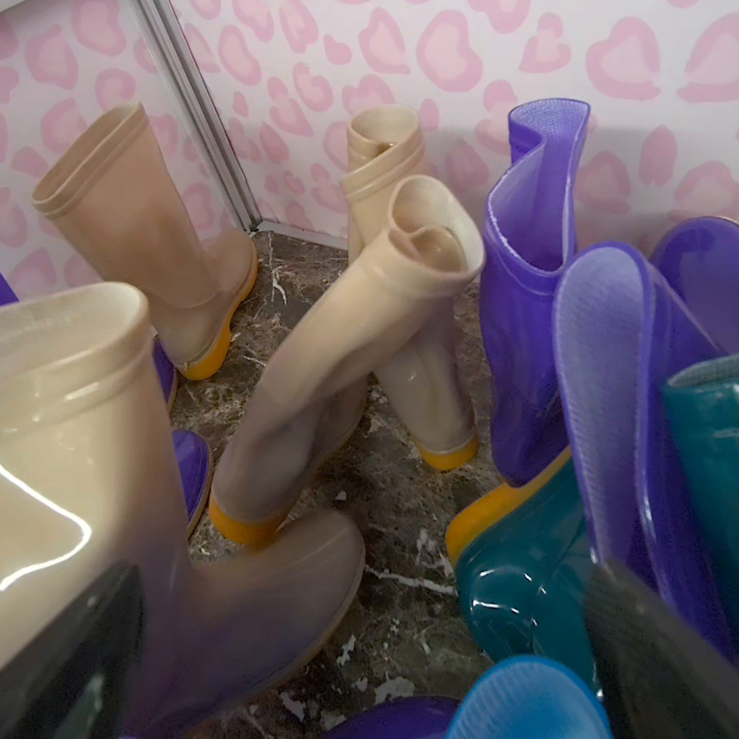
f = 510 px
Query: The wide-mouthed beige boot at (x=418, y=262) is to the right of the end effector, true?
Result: yes
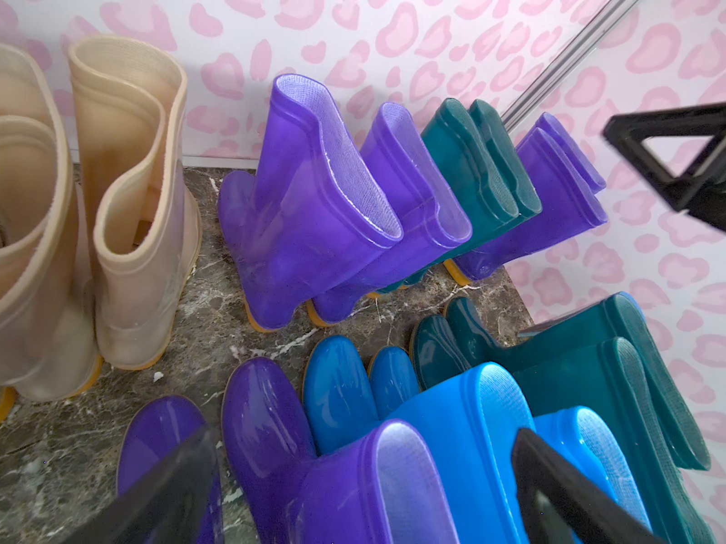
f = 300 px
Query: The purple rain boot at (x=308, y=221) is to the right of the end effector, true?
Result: no
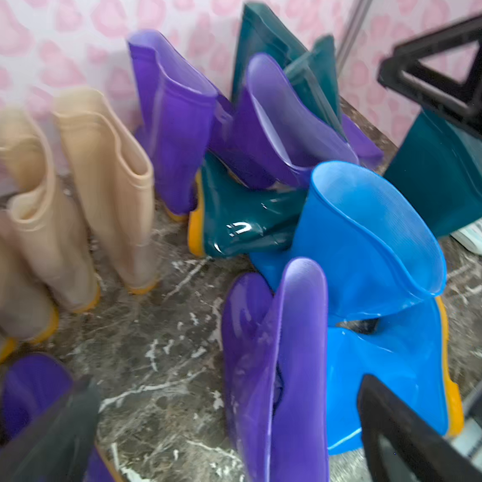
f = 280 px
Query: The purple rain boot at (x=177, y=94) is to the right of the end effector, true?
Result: no
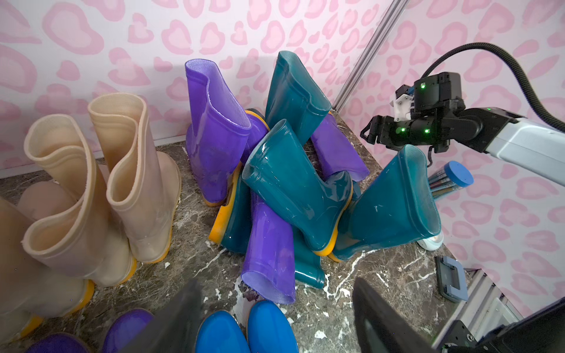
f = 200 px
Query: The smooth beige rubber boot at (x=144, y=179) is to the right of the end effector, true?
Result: no
